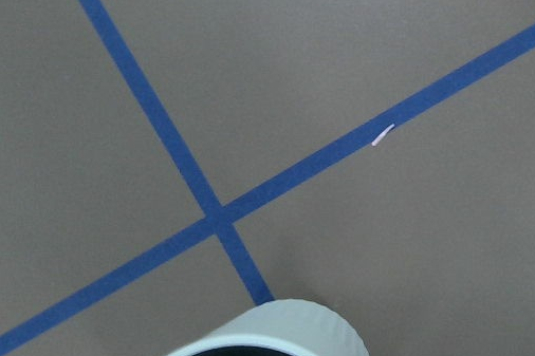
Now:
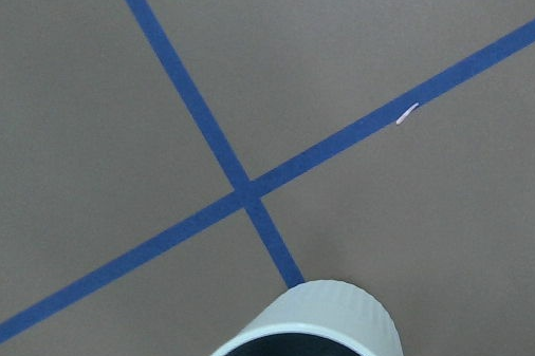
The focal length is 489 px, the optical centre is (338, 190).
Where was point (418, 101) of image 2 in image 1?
[394, 122]
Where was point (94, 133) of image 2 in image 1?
[58, 158]
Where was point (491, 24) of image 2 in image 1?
[467, 43]
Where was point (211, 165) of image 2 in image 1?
[181, 190]
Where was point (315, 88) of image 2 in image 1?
[288, 109]
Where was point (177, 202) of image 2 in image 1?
[145, 229]
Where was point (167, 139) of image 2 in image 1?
[135, 164]
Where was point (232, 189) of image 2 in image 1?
[203, 215]
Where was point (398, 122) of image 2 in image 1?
[373, 143]
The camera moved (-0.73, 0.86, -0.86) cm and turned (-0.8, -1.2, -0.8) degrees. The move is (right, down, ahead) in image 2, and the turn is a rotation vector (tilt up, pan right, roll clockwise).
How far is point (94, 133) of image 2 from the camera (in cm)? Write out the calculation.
Match in image 1: (58, 158)
Lens distortion: small
Without the rotation = (58, 158) rotated by (0.8, 1.2, 0.8) degrees = (72, 148)
Disparity in x = 72 - 94 = -22 px
Pixels from centre = 72 - 338 = -266 px
Depth = (focal length * move right - pixels from centre * move ahead) / disparity = (489 * (-0.73) - (-266) * (-0.86)) / (-22) = (-356.97 - 228.76) / (-22) = -585.73 / (-22) = 26.6 cm
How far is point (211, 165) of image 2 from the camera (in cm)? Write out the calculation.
Match in image 1: (181, 190)
Lens distortion: small
Without the rotation = (181, 190) rotated by (0.8, 1.2, 0.8) degrees = (192, 181)
Disparity in x = 192 - 211 = -19 px
Pixels from centre = 192 - 338 = -146 px
Depth = (focal length * move right - pixels from centre * move ahead) / disparity = (489 * (-0.73) - (-146) * (-0.86)) / (-19) = (-356.97 - 125.56) / (-19) = -482.53 / (-19) = 25.4 cm
